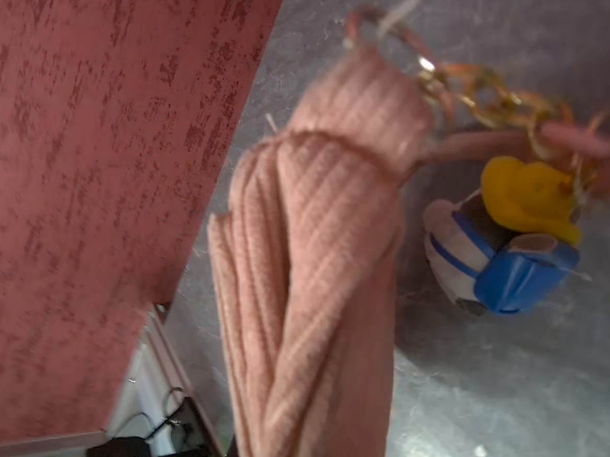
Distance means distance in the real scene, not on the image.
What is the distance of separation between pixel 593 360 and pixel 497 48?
0.718 feet

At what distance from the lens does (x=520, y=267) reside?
0.628ft

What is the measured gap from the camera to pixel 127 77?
0.490m

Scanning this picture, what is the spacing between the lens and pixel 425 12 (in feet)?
1.153

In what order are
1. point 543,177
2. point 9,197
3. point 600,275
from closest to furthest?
1. point 543,177
2. point 600,275
3. point 9,197

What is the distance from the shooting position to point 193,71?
54.7cm

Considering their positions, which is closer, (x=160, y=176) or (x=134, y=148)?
(x=134, y=148)

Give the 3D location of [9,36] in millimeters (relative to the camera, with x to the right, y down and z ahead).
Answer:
(-365, -220, 395)

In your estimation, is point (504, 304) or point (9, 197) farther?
point (9, 197)

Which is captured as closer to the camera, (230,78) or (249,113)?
(249,113)

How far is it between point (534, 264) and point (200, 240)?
478mm

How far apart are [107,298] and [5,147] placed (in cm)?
27.2

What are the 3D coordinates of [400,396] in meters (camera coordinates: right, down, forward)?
(0.075, 0.126, 0.290)

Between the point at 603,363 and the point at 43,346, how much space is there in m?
0.703

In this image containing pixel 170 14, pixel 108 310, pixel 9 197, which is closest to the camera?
pixel 9 197

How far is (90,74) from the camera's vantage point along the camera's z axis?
460 mm

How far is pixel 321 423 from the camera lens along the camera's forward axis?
69mm

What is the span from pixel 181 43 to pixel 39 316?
0.466 metres

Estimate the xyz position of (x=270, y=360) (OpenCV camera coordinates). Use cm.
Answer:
(-0.8, 2.7, 7.5)

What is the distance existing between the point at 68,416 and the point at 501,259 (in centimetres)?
76.3

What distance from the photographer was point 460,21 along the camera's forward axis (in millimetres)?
324

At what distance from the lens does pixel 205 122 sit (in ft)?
1.932

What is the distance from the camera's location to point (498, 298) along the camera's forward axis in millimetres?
201
